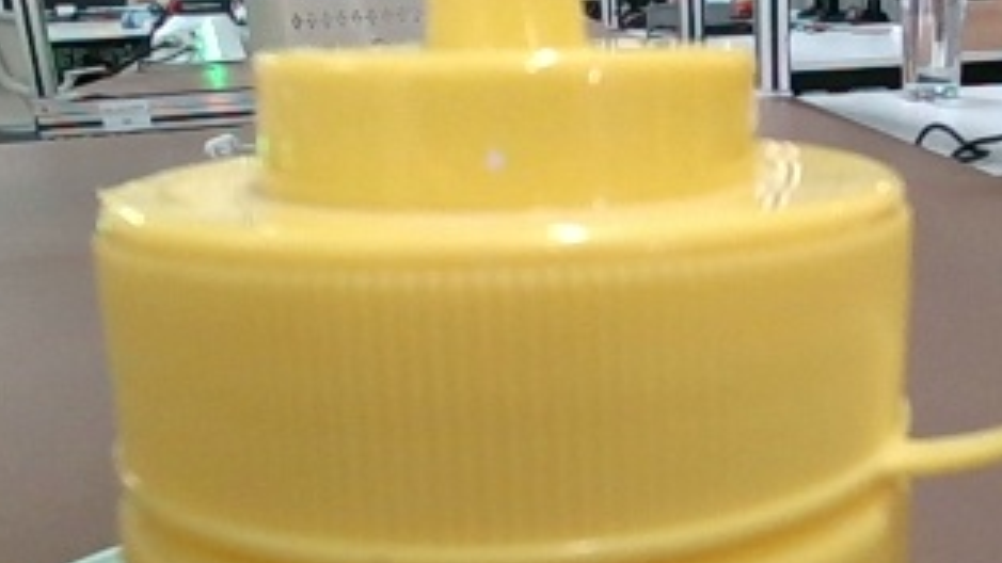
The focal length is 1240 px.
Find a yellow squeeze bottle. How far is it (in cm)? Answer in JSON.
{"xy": [510, 417], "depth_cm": 7.7}
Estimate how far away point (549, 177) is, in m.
0.08
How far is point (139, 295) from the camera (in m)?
0.08
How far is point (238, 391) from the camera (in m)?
0.08
